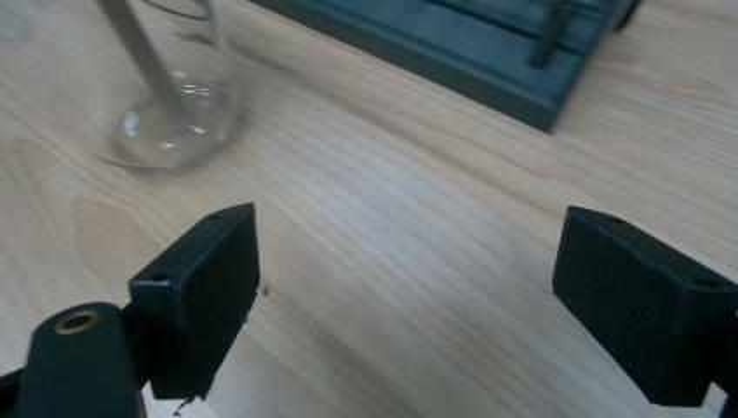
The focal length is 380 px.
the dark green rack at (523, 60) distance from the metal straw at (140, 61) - 16.0 centimeters.
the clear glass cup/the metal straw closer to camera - The metal straw.
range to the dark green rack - 16.6 centimeters.
